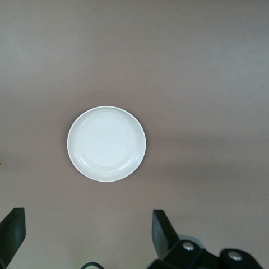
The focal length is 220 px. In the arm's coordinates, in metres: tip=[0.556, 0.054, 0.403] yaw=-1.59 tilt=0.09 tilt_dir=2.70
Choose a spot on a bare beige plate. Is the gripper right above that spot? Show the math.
Bare beige plate: at (106, 143)
Going straight down, the gripper lands at: (105, 127)
Gap right in the image: about 0.004 m
Gap up in the image: about -0.044 m
Image right, in the arm's axes = (cos(yaw), sin(yaw)) = (cos(-1.59), sin(-1.59)) = (-0.019, -1.000)
Image up, in the arm's axes = (-sin(yaw), cos(yaw)) = (1.000, -0.019)
Move = gap right * image right + gap up * image up = 0.004 * (-0.019, -1.000) + (-0.044) * (1.000, -0.019) = (-0.044, -0.003) m
New position = tip + move = (0.556, 0.054) + (-0.044, -0.003) = (0.512, 0.051) m
Length of the move = sqrt((-0.044)^2 + (-0.003)^2) = 0.044 m
Lined up (within 0.02 m)? 0.044 >= 0.02, so no
